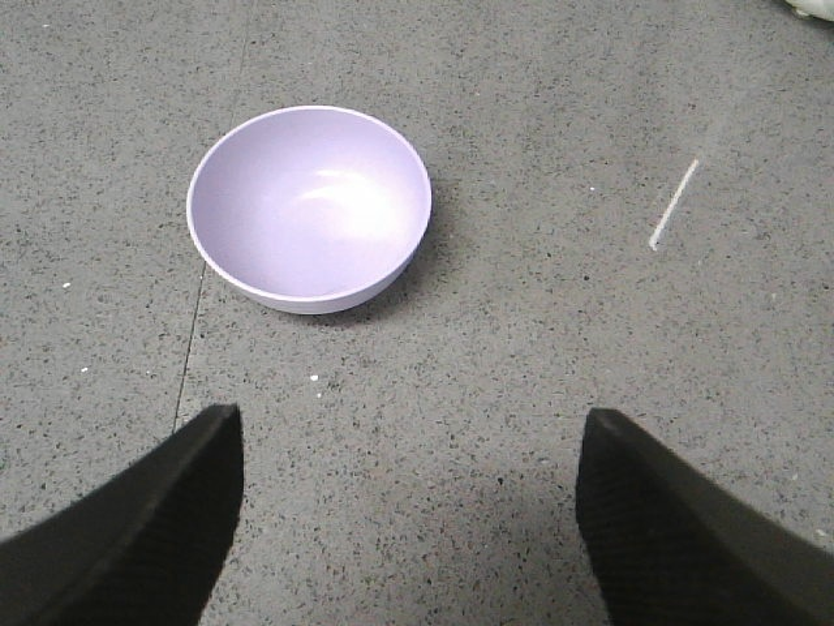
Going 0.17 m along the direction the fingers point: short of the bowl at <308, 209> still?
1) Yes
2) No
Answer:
1
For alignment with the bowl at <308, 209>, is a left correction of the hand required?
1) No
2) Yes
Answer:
2
